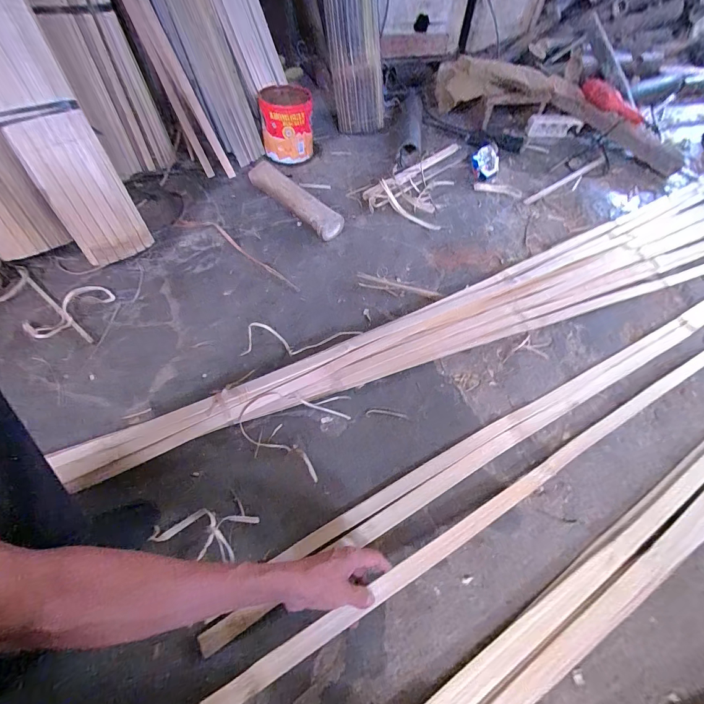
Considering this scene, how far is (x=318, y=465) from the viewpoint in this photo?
582 millimetres

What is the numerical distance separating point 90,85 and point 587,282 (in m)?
1.426

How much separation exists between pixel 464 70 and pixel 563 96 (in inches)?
13.60

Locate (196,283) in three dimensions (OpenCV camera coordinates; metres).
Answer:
(-0.348, -0.153, 0.792)

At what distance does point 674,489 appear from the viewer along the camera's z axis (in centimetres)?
58.3

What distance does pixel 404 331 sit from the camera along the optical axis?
71.3 centimetres

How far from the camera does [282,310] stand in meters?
0.767

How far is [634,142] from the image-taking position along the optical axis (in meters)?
1.211

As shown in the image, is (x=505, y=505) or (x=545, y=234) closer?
(x=505, y=505)

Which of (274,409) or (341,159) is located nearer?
(274,409)

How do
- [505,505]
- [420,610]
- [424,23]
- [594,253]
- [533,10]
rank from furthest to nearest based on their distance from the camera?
1. [533,10]
2. [424,23]
3. [594,253]
4. [505,505]
5. [420,610]

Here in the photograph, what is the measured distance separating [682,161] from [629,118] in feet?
0.735

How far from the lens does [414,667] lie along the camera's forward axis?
1.474 ft

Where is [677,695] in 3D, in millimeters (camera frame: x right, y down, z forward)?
(409, 433, 446)

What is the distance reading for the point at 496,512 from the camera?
1.757ft

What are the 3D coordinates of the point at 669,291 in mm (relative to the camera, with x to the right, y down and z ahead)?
(773, -147, 863)

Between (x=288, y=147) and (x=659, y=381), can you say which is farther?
(x=288, y=147)

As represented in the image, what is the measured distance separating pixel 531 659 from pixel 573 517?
213mm

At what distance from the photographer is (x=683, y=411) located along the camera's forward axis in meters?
0.674

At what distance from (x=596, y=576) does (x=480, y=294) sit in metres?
0.538

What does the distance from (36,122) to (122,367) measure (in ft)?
1.518

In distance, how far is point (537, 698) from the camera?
16.99 inches

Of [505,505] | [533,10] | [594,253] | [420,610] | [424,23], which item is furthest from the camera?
[533,10]
